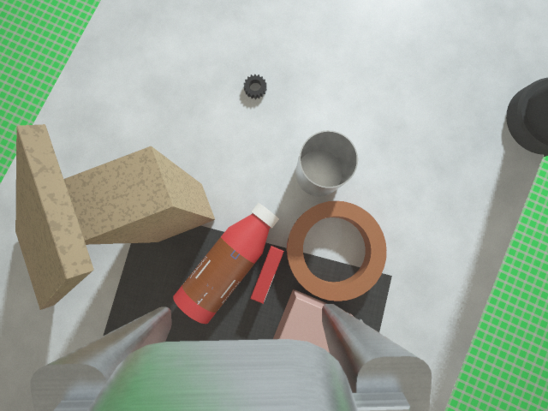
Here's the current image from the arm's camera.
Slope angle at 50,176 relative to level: 39°
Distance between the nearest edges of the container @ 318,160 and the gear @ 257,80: 90 mm
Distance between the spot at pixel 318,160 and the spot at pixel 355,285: 150 mm
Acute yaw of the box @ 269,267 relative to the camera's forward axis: 22°
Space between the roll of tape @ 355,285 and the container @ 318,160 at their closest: 9 mm
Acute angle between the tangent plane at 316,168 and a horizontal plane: 0°
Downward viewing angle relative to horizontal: 84°
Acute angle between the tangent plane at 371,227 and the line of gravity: 90°
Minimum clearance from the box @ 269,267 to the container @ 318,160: 74 mm
